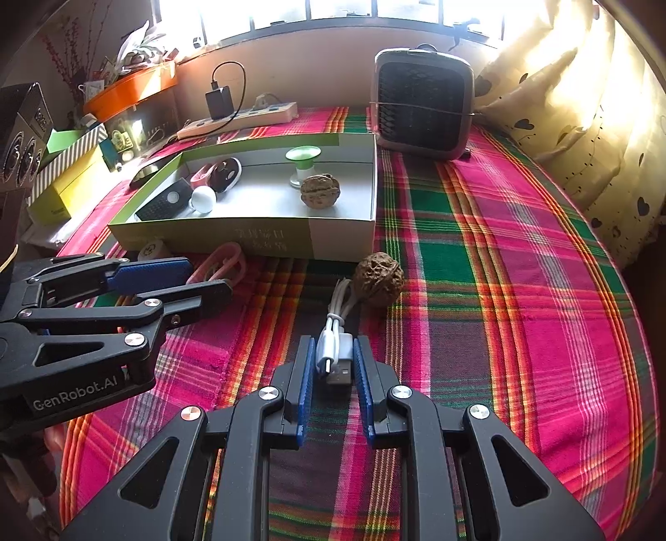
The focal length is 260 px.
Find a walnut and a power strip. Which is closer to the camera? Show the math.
Walnut: at (378, 275), depth ≈ 12.9 cm
Power strip: at (281, 113), depth ≈ 37.6 cm
Depths: 12.9 < 37.6
Closer: walnut
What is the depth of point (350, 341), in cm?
12.0
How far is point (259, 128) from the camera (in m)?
0.376
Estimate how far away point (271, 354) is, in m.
0.129
